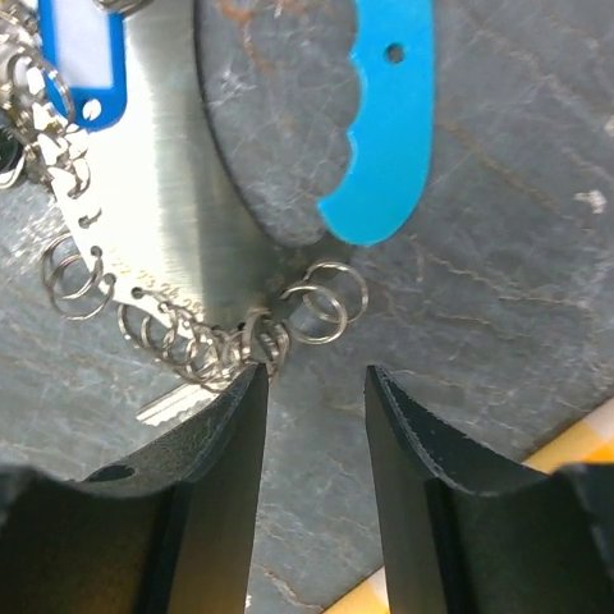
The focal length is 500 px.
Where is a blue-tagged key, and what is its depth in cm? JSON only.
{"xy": [82, 37], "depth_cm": 15.0}
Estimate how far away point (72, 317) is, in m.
0.169
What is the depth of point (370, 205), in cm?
16.7
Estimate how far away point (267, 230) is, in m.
0.167
